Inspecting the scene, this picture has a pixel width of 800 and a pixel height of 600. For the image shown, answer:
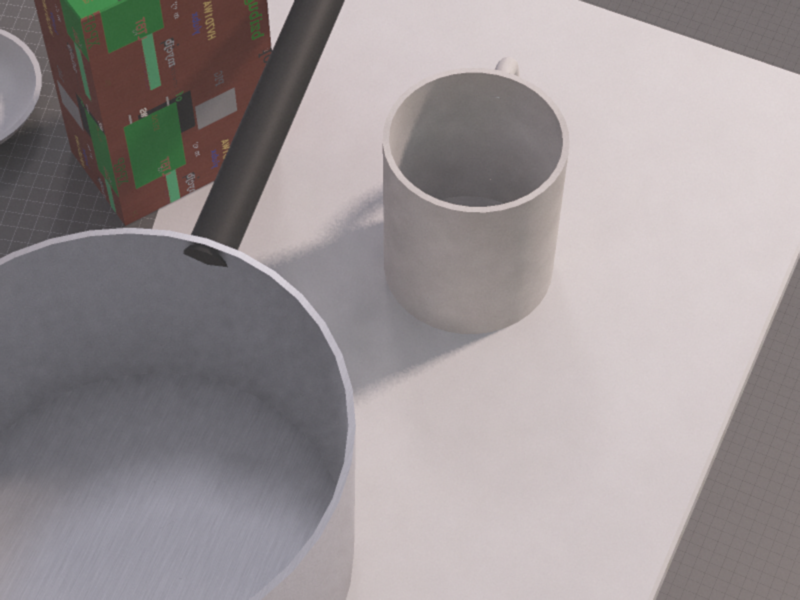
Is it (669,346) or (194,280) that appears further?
(669,346)

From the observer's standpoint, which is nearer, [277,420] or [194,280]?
[194,280]

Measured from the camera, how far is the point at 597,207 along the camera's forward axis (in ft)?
2.959

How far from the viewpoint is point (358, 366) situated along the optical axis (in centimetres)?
84.6

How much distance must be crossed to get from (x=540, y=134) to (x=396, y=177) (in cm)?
8.7

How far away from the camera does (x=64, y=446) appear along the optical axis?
2.676 ft

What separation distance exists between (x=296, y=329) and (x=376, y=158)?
195 mm

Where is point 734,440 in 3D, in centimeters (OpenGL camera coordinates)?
(31.7, -13.3, -162.6)

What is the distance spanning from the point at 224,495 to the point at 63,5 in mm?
237

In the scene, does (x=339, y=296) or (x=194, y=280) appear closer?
(x=194, y=280)

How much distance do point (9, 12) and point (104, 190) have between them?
0.152 meters

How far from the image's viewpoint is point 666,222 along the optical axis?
896 millimetres

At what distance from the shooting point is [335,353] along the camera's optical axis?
714mm

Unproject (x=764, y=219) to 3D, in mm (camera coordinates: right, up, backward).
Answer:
(191, 42, -898)

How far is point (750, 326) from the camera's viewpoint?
0.860 meters

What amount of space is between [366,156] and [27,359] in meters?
0.225

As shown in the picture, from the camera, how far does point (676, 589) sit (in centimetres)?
154.0

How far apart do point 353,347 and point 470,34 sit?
0.721 ft

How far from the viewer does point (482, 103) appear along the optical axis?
839 mm

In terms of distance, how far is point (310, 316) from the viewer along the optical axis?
0.725 metres

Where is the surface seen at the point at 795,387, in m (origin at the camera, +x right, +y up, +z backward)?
(0.383, -0.085, -1.659)
